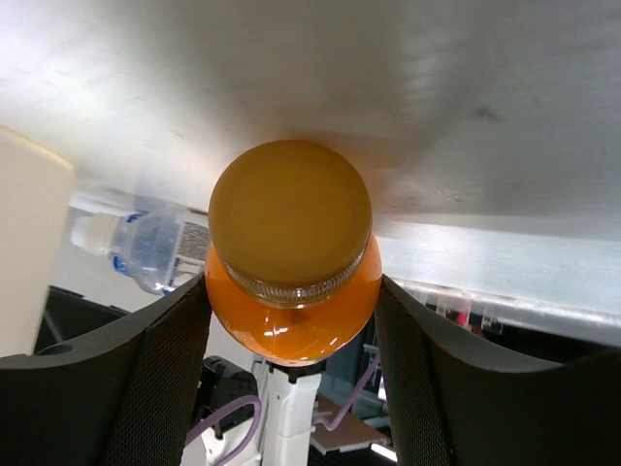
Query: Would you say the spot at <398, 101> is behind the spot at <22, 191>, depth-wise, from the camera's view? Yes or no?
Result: No.
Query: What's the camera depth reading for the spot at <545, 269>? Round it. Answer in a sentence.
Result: The depth is 19 cm.
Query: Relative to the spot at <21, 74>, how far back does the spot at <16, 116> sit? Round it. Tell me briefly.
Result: Around 4 cm deeper.
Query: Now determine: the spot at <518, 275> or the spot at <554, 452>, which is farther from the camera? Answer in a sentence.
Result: It's the spot at <518, 275>.
